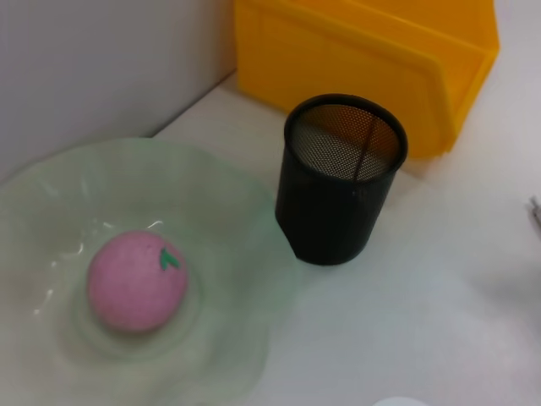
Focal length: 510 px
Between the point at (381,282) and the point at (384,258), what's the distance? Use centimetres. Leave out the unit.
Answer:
2.2
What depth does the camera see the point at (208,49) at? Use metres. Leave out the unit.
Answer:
0.486
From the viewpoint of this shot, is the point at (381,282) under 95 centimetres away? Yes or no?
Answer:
Yes
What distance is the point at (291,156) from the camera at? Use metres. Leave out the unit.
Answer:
0.335
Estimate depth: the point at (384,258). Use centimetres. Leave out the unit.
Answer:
41.4
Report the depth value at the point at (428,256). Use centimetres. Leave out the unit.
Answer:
41.8
